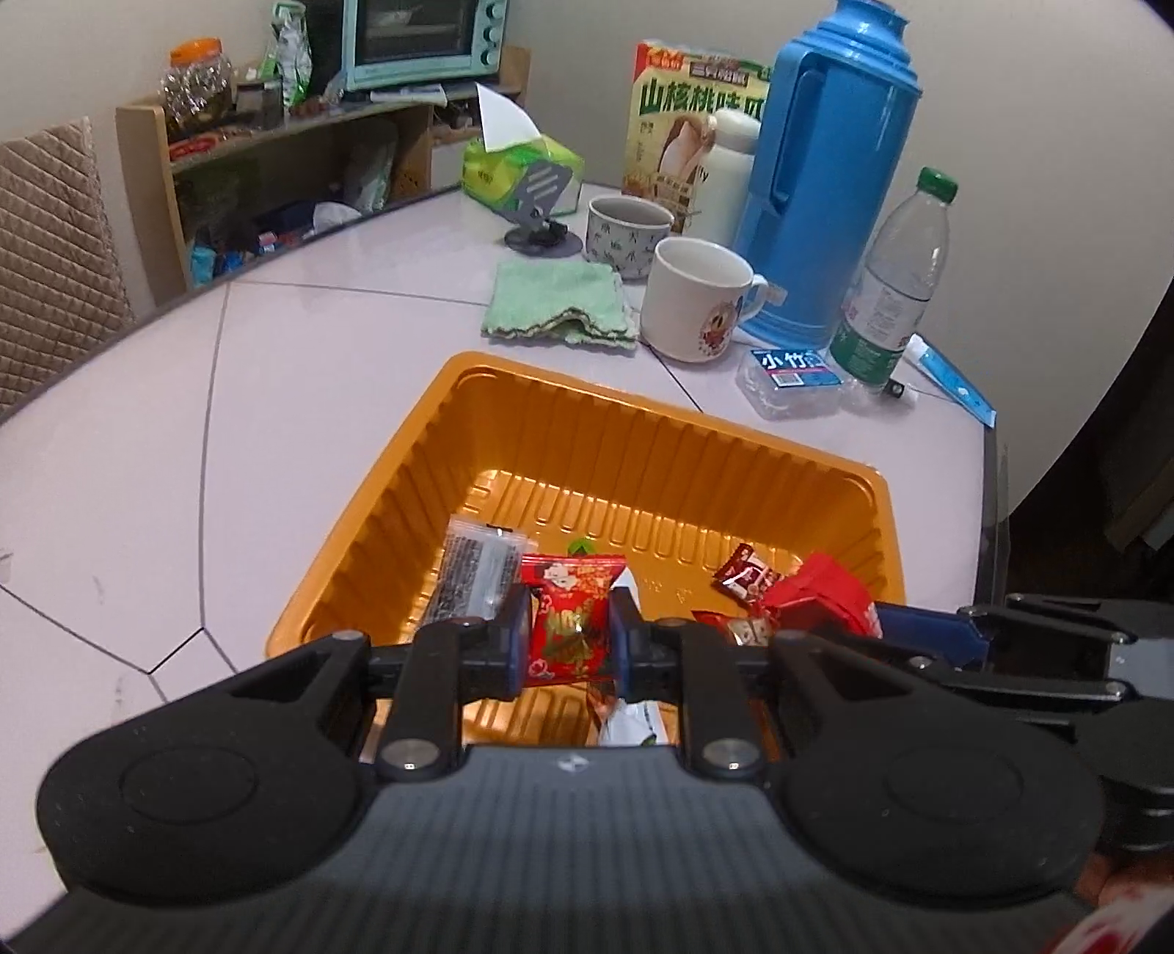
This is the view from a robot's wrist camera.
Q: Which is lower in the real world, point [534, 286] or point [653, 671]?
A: point [534, 286]
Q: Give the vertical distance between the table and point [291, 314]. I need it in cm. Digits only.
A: 0.0
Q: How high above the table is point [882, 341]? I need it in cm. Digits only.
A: 8.1
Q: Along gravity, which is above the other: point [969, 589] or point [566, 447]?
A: point [566, 447]
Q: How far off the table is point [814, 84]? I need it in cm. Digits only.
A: 25.4
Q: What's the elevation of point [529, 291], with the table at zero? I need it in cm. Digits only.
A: 2.5
